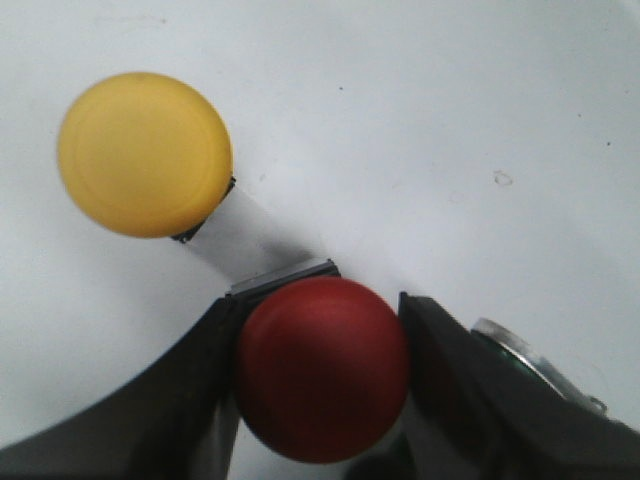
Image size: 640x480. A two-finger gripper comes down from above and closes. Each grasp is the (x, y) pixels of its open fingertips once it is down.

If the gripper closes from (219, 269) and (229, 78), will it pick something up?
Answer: Yes

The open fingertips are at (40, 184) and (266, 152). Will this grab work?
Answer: Yes

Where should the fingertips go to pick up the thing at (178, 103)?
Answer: [[76, 244], [238, 97]]

